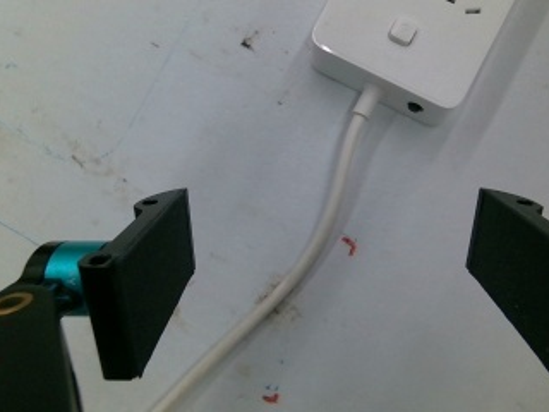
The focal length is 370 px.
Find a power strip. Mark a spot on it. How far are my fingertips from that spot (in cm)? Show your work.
Where the fingertips would meet: pixel (330, 230), depth ≈ 11.4 cm
Power strip: pixel (409, 47), depth ≈ 19.1 cm
Ahead = object depth - fingertip depth = 19.1 - 11.4 = 7.7 cm
Right of the fingertips ≈ 4.7 cm
Down from the fingertips ≈ -8.9 cm
Distance = √(ahead² + right² + down²) = √(7.7² + 4.7² + (-8.9)²) = 12.7 cm
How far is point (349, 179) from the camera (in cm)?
21.6
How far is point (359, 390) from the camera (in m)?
0.206
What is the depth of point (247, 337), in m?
0.212
